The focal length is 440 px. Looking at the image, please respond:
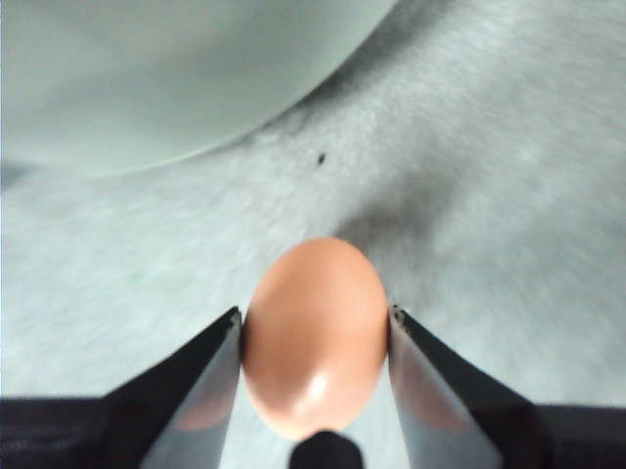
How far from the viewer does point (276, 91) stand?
117mm

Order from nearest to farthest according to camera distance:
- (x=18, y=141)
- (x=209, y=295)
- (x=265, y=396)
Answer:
(x=18, y=141)
(x=265, y=396)
(x=209, y=295)

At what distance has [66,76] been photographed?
101mm

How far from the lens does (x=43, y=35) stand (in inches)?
4.25

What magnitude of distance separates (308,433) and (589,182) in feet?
0.39

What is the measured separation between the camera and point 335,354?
0.353 ft

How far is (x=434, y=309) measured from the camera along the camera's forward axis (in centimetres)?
16.1

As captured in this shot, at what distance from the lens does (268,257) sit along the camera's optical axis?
0.558 feet

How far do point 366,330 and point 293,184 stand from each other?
0.235ft

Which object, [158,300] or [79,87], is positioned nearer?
[79,87]

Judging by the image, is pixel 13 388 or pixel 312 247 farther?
pixel 13 388

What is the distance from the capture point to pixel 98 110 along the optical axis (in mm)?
101

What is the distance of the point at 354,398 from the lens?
111 millimetres

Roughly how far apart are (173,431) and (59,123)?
6.9 cm

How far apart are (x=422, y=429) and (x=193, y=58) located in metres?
0.10

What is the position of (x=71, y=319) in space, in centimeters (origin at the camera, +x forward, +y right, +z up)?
(18.8, -10.6, -3.7)

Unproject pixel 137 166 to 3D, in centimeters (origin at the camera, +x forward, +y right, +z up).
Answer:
(12.4, -5.1, 1.9)

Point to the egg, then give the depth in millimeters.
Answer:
(316,337), 108 millimeters
